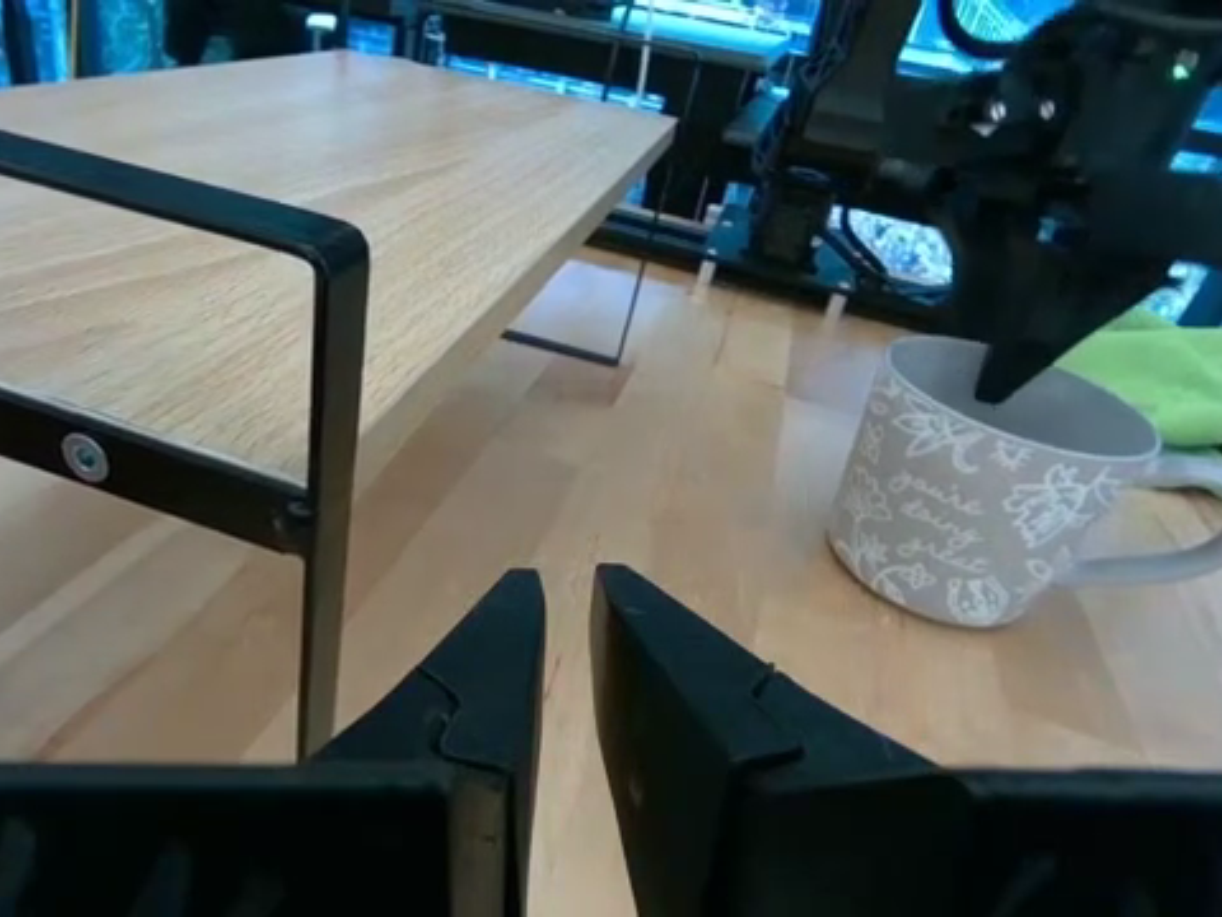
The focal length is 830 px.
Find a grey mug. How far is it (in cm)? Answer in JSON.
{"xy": [978, 482], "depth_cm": 31.9}
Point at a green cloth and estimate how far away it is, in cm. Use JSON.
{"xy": [1200, 380], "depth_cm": 55.9}
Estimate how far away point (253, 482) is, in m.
0.114
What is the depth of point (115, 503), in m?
0.346
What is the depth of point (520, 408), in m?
0.474
